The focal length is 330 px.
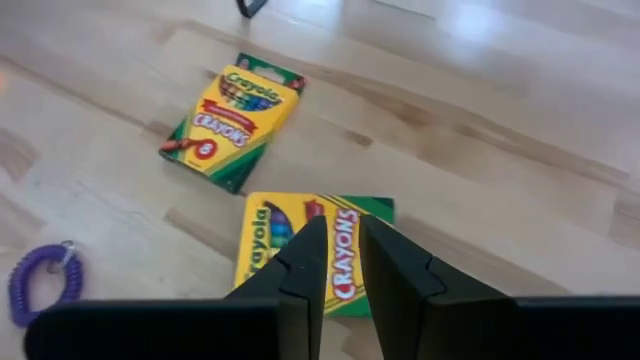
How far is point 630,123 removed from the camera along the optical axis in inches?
9.78

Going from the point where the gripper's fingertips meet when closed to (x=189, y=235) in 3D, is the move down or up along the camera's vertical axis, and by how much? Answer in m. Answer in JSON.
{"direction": "down", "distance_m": 0.023}

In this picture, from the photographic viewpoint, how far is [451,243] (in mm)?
222

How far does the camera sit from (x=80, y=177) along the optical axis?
0.26m

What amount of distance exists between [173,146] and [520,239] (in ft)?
0.86

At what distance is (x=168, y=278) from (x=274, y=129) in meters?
0.13

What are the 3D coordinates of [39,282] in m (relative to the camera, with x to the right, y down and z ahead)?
(-0.197, 0.073, 0.228)

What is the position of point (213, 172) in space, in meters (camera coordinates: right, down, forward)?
(-0.078, -0.005, 0.243)

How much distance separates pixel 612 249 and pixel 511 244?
0.06 m

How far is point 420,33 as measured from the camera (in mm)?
297

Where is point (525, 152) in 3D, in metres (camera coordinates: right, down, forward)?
(0.157, -0.020, 0.245)

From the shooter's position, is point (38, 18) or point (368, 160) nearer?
point (368, 160)

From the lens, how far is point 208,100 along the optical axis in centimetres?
27.0

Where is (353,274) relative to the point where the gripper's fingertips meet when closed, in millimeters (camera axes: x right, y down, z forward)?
(11, 38, 84)

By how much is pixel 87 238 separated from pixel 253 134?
14.6 centimetres

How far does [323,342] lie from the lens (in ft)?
0.67

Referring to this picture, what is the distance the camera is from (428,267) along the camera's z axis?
7.0cm

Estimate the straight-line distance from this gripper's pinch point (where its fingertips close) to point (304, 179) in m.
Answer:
0.14

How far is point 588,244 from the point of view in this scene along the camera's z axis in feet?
0.71

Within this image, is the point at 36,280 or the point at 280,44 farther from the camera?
the point at 280,44

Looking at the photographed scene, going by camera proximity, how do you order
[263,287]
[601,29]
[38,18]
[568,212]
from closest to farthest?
[263,287] → [568,212] → [601,29] → [38,18]

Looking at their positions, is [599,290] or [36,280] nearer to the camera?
[599,290]

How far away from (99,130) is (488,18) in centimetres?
36.3

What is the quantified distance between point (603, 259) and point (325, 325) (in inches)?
7.37

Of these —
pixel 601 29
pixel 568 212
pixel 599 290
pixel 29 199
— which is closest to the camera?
pixel 599 290

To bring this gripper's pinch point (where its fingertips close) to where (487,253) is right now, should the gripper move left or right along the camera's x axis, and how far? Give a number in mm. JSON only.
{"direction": "right", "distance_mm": 104}

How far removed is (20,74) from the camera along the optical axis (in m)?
0.31
